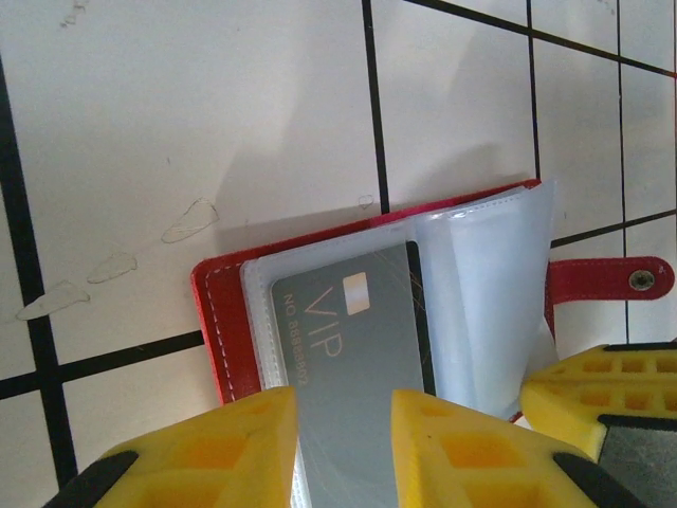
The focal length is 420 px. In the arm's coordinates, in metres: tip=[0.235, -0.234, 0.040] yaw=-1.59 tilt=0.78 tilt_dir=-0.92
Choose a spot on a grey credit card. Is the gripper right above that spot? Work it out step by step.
Grey credit card: at (351, 314)
Spot straight below the gripper: (293, 385)
Offset right in the image ≈ 0.020 m
Offset up in the image ≈ 0.017 m
Image right, in the arm's axes = (cos(yaw), sin(yaw)) = (cos(-1.59), sin(-1.59)) = (-0.019, -1.000)
Image up, in the arm's axes = (-sin(yaw), cos(yaw)) = (1.000, -0.019)
Move = offset right × image right + offset up × image up = 0.020 × (-0.019, -1.000) + 0.017 × (1.000, -0.019) = (0.017, -0.020) m
New position = tip + move = (0.235, -0.234) + (0.017, -0.020) = (0.252, -0.254) m
Length of the move = √(0.017² + (-0.020)²) = 0.026 m
Lined up (within 0.02 m)? 0.026 ≥ 0.02, so no
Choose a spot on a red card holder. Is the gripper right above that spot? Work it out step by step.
Red card holder: at (579, 279)
Spot straight below the gripper: (293, 385)
Offset right in the image ≈ 0.143 m
Offset up in the image ≈ 0.024 m
Image right, in the arm's axes = (cos(yaw), sin(yaw)) = (cos(-1.59), sin(-1.59)) = (-0.019, -1.000)
Image up, in the arm's axes = (-sin(yaw), cos(yaw)) = (1.000, -0.019)
Move = offset right × image right + offset up × image up = 0.143 × (-0.019, -1.000) + 0.024 × (1.000, -0.019) = (0.021, -0.143) m
New position = tip + move = (0.235, -0.234) + (0.021, -0.143) = (0.256, -0.377) m
Length of the move = √(0.021² + (-0.143)²) = 0.145 m
Lined up (within 0.02 m)? 0.145 ≥ 0.02, so no
